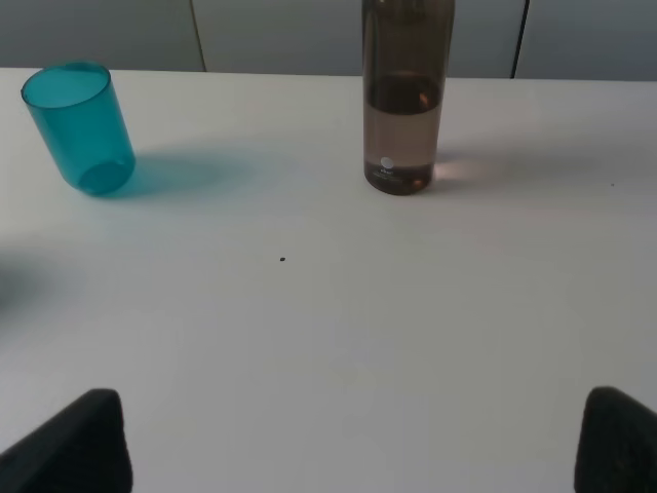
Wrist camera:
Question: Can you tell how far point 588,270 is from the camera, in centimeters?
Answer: 47.9 cm

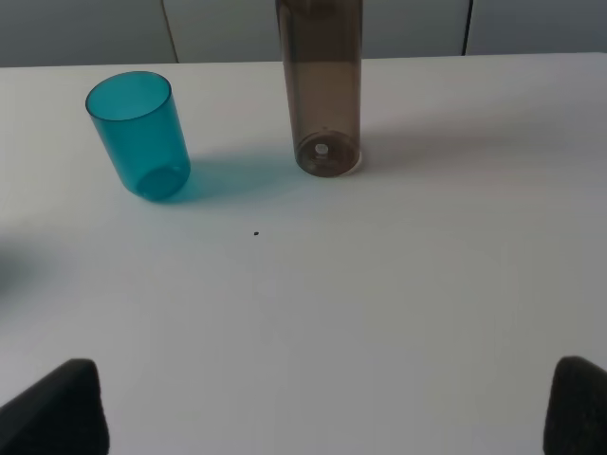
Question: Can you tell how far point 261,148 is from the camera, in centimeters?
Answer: 56.9 cm

